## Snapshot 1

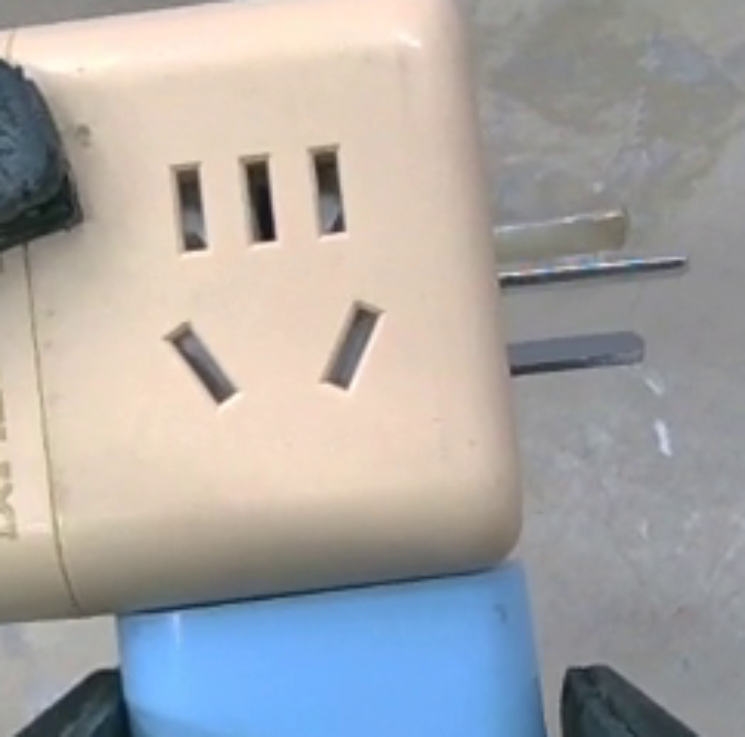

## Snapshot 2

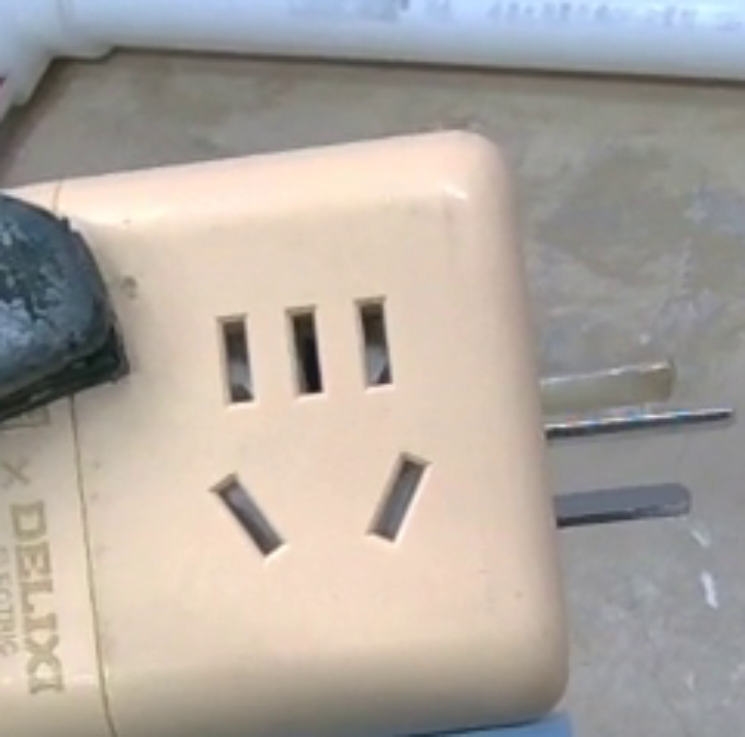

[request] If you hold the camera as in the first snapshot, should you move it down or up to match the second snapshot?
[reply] up
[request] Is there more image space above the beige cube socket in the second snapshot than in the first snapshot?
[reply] yes
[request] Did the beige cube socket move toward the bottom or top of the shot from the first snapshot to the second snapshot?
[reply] bottom
